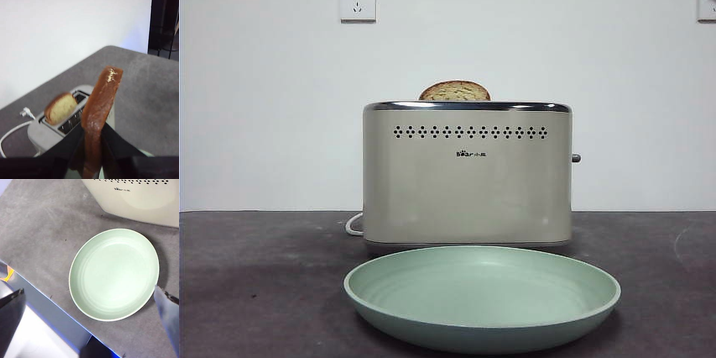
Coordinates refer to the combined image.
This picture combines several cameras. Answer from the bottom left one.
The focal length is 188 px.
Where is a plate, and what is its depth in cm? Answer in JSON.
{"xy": [114, 272], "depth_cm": 39.8}
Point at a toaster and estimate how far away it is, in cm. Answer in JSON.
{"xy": [151, 191], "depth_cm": 29.3}
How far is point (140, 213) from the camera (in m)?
0.371
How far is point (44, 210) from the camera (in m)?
0.619
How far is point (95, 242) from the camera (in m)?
0.435
